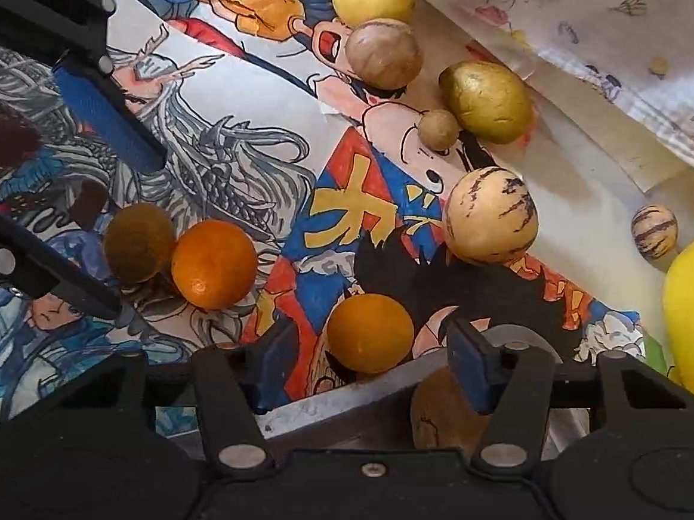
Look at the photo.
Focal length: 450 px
- Of the two objects the large brownish fruit @ (489, 209) and the small orange @ (214, 257), which is shorter lengthwise in real life?
(A) the small orange (B) the large brownish fruit
- (A)
- The small orange @ (214, 257) stays where it is. Does the large brownish fruit @ (489, 209) need to be moved left or right to reach it?
(A) left (B) right
- (A)
